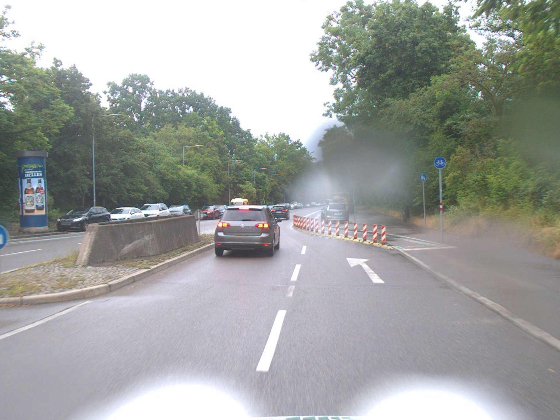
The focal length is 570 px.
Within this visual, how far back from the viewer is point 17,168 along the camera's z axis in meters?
32.8

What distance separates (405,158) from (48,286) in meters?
28.2

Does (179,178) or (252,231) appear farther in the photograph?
(179,178)

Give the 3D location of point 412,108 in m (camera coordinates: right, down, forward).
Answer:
(8.49, -6.21, 35.92)

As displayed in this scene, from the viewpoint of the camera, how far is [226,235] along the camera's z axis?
1543 cm

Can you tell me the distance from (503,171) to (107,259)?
16380 mm

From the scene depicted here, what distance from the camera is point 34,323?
298 inches

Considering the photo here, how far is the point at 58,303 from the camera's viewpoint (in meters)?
9.11

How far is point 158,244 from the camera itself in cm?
1500

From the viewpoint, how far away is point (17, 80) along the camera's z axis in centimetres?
3055

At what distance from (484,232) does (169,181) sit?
43.9m

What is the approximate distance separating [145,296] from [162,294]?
38 cm

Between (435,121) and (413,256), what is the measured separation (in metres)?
21.9

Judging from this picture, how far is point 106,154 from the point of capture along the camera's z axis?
164 ft

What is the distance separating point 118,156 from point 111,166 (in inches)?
162

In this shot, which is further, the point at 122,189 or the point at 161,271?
the point at 122,189

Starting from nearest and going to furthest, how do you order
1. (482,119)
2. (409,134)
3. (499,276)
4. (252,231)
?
1. (499,276)
2. (252,231)
3. (482,119)
4. (409,134)

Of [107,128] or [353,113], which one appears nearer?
[107,128]

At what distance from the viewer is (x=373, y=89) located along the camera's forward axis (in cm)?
4266

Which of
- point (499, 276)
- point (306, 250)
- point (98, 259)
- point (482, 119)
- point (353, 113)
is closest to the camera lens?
point (499, 276)

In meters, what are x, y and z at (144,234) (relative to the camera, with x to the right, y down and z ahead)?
(-3.43, 0.60, 14.47)

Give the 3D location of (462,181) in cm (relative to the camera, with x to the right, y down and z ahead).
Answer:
(906, -135, 2774)

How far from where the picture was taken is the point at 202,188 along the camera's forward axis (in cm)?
6901
